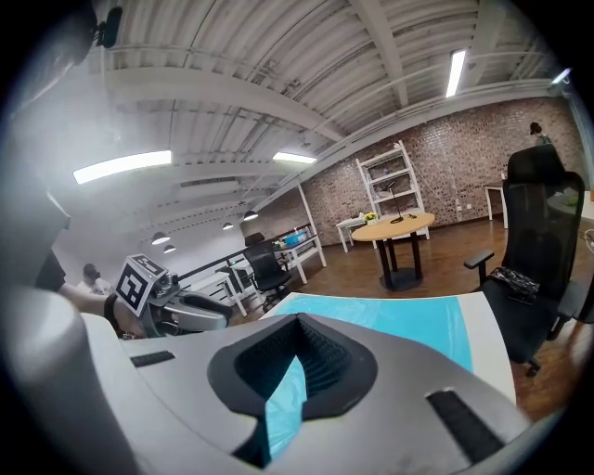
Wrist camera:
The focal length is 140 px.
I'm trying to tell which is farther from the camera, pixel (355, 115) or pixel (260, 211). Tell me briefly.
Of pixel (355, 115) and pixel (260, 211), the camera is farther from pixel (260, 211).
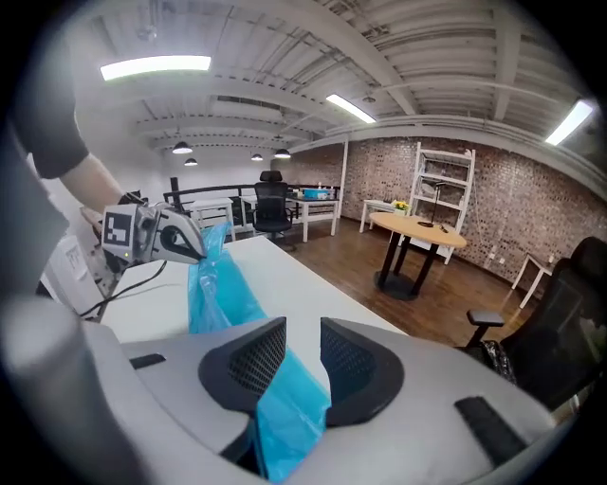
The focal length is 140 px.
I'm trying to tell which is farther from the camera, pixel (341, 233) or pixel (305, 143). Tell me briefly.
Of pixel (341, 233) and pixel (305, 143), the camera is farther from pixel (305, 143).
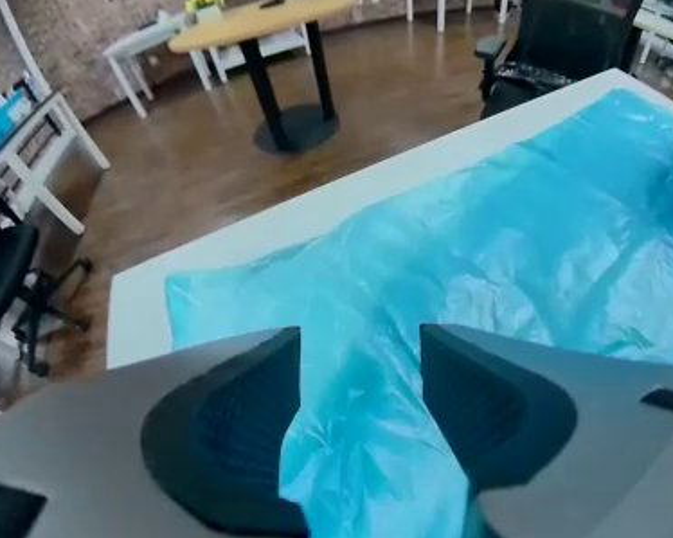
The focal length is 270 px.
I'm trying to tell which is farther from the camera, pixel (162, 258) or pixel (245, 292). Tell me briefly.
Of pixel (162, 258) and pixel (245, 292), the camera is farther from pixel (162, 258).
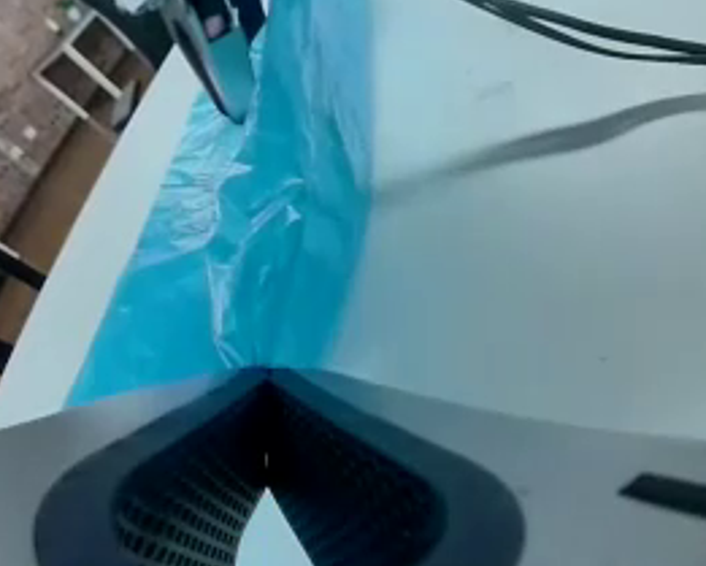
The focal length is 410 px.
I'm trying to tell which is farther from the camera, pixel (228, 58) or pixel (628, 150). Tell me briefly.
Of pixel (228, 58) and pixel (628, 150), the camera is farther from pixel (228, 58).
